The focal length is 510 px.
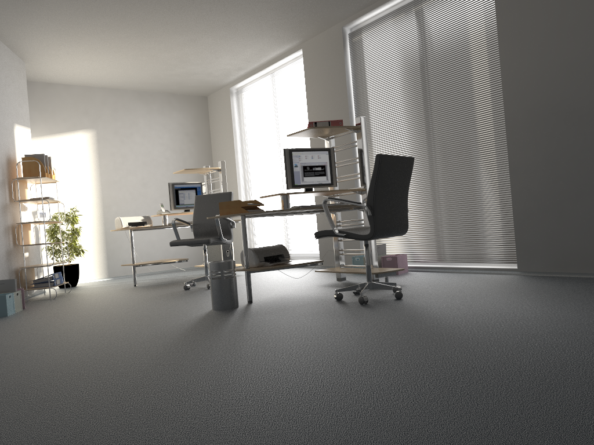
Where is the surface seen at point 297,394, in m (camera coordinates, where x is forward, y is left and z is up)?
(1.84, 0.00, -0.62)

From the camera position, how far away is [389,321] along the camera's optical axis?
298 cm

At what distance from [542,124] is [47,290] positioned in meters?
6.22

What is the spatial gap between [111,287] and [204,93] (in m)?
3.92

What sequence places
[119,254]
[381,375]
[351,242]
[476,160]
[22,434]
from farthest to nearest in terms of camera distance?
1. [119,254]
2. [351,242]
3. [476,160]
4. [381,375]
5. [22,434]

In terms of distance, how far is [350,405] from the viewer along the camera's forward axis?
5.53 feet

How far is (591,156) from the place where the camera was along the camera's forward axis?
3.99 metres

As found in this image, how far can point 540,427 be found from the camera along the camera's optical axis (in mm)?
1400

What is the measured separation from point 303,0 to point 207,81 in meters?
3.10

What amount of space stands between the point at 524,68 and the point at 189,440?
13.6 feet

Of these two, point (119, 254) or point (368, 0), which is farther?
point (119, 254)

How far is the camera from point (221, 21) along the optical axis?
5.88 meters

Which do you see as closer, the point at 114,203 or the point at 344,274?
the point at 344,274

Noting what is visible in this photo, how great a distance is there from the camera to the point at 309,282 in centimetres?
529

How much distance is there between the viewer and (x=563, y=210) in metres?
4.20

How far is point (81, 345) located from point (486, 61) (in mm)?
4111

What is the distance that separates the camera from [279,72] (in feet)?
24.3

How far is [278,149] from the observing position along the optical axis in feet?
25.3

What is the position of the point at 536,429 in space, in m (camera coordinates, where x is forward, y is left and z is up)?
(1.39, -0.65, -0.56)

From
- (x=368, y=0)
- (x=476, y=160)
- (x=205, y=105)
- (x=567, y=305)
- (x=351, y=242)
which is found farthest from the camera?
(x=205, y=105)

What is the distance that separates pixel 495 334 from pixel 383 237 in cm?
138

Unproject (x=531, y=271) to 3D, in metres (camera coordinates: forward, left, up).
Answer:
(4.45, -2.03, -0.42)

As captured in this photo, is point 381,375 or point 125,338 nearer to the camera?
point 381,375
